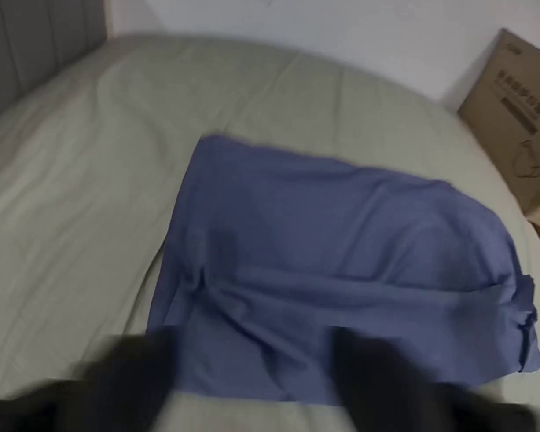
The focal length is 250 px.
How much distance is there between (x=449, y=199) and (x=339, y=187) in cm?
23.6

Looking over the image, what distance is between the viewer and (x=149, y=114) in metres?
0.371

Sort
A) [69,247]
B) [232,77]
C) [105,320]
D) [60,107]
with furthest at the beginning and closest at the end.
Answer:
[232,77]
[60,107]
[69,247]
[105,320]

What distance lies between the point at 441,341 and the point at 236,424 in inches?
10.00

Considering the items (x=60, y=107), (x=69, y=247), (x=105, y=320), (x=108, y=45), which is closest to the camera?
(x=105, y=320)

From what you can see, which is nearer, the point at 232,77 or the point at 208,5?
the point at 232,77

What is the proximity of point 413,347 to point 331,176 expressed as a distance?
0.832ft

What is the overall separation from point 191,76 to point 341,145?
359 mm

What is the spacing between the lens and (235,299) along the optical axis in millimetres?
221

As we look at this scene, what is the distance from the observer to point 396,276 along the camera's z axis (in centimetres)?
27.9

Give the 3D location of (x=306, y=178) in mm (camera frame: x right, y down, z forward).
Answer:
(51, -51, 343)

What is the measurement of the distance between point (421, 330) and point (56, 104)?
2.404 ft

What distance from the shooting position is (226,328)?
208 millimetres

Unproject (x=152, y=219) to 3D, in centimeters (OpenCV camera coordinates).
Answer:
(-13.0, 0.3, 25.7)

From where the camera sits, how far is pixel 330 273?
26.5cm

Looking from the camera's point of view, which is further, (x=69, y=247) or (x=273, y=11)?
(x=273, y=11)

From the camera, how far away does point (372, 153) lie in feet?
1.410

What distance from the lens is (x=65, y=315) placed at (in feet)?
0.567

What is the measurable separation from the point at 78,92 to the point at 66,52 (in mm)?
302

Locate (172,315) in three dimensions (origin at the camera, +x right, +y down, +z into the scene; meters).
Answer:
(-0.087, 0.090, 0.202)

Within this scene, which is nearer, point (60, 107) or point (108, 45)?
point (60, 107)

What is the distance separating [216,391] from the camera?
17.3 centimetres

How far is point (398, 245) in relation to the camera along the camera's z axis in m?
0.309
